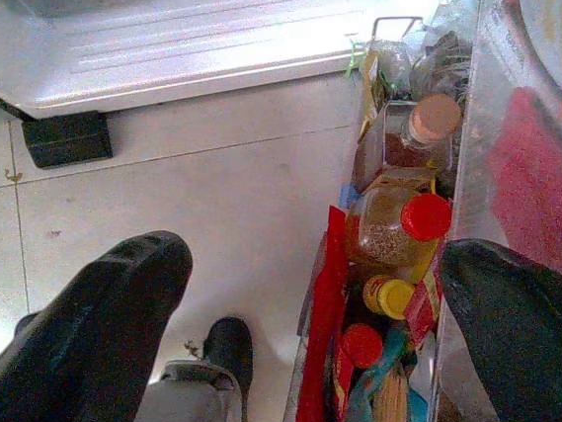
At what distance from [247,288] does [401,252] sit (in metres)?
0.39

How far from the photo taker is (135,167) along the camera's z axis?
27.26 inches

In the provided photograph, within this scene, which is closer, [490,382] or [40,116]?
[490,382]

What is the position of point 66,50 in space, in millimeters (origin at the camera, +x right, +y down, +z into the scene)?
(-335, -250, 625)

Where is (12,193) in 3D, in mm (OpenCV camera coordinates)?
(-456, -30, 682)

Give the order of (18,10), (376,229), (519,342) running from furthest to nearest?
(18,10)
(376,229)
(519,342)

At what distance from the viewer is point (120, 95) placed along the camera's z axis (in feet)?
2.08

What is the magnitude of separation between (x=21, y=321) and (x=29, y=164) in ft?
0.85

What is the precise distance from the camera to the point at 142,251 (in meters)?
0.09

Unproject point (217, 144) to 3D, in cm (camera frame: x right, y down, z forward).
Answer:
(-11.0, -11.5, 69.6)

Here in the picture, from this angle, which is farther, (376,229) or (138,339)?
(376,229)

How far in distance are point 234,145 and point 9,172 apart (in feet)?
1.26

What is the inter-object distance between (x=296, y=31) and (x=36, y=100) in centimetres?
42.0

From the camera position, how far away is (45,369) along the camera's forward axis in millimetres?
58

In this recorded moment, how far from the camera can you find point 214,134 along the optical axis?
697mm

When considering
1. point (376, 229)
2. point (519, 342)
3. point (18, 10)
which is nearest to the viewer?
point (519, 342)

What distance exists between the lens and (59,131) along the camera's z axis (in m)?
0.65

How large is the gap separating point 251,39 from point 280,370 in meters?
0.53

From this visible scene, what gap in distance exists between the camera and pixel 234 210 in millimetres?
687

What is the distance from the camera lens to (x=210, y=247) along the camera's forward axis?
0.68 m

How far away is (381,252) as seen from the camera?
0.34m

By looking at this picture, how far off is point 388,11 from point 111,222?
1.843ft

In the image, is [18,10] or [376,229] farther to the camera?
[18,10]
